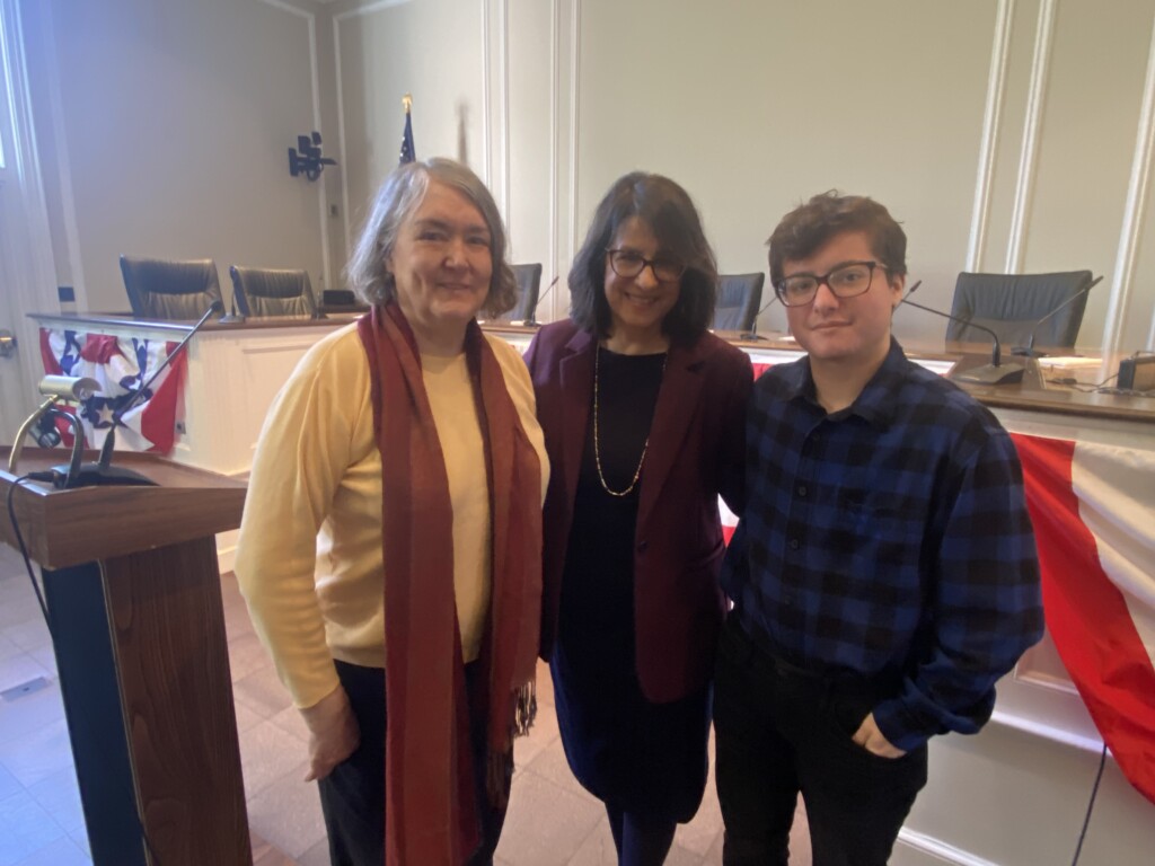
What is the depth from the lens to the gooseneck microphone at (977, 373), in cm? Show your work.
Edges: (917, 280), (1004, 384)
True size parallel to the image plane ≈ 30.6 cm
Size in the image = √((1004 - 917)² + (384 - 280)²) = 136 px
Focal length ≈ 670 px
Depth = focal length × true size / size in the image = 670 × 30.6 / 136 = 150.8 cm
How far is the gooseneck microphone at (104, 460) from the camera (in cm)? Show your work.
Edges: (218, 303), (56, 472)
True size parallel to the image plane ≈ 29.8 cm
Size in the image = √((218 - 56)² + (472 - 303)²) = 234 px
Depth = focal length × true size / size in the image = 670 × 29.8 / 234 = 85.3 cm
